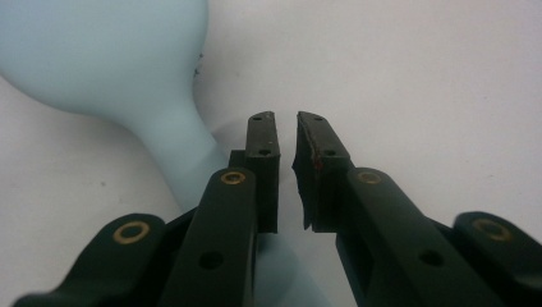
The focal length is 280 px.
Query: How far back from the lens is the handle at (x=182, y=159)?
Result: About 89 mm
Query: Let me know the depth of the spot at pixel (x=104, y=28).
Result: About 75 mm
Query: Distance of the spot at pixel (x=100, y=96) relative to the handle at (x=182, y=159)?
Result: About 33 mm
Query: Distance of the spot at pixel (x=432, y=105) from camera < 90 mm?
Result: No
